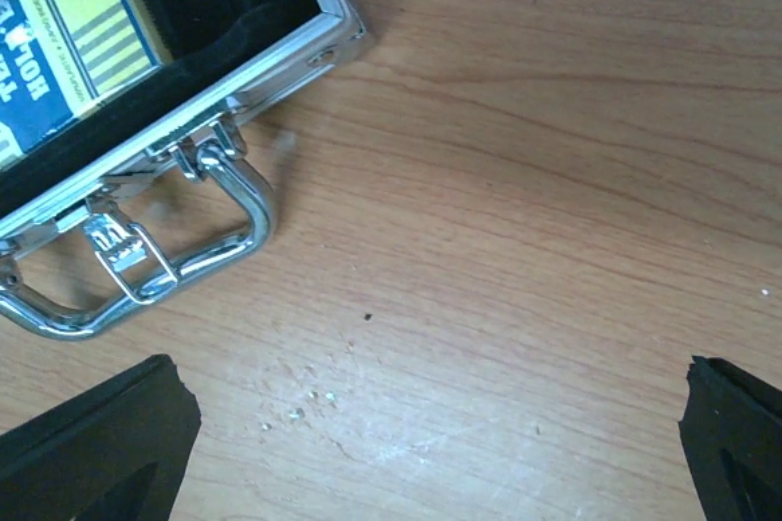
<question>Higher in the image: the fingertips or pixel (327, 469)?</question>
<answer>The fingertips.</answer>
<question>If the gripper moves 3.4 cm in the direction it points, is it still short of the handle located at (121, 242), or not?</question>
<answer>Yes.</answer>
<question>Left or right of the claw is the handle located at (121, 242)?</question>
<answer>Left.</answer>
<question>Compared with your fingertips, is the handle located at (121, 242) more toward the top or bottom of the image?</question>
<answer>Top.</answer>
